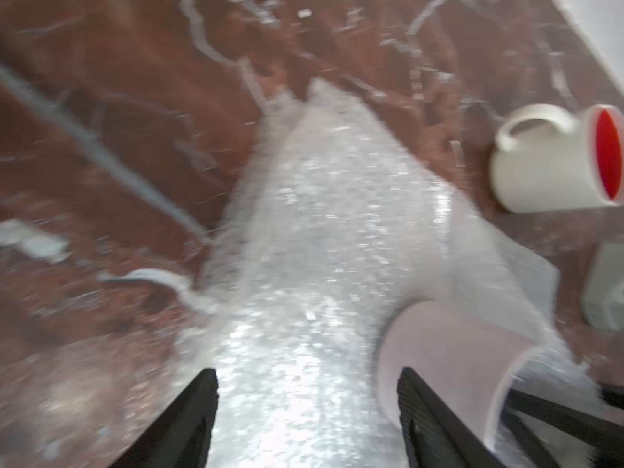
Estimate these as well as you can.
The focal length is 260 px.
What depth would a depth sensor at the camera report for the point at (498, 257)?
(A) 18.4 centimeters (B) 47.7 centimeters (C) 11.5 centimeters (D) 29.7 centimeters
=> D
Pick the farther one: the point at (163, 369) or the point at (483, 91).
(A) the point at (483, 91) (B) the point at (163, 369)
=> A
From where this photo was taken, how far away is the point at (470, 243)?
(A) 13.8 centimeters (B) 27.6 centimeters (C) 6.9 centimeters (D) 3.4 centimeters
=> B
